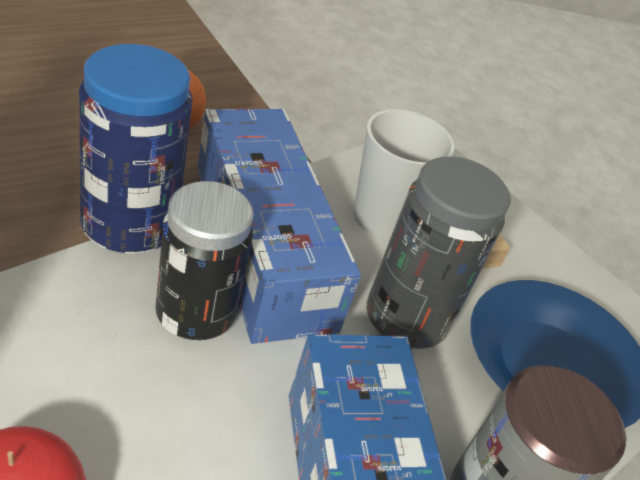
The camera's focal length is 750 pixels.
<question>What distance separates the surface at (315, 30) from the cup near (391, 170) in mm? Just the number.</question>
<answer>1868</answer>
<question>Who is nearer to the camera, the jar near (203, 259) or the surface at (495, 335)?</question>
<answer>jar near (203, 259)</answer>
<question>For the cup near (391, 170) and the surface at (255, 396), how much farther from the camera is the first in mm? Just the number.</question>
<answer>90</answer>
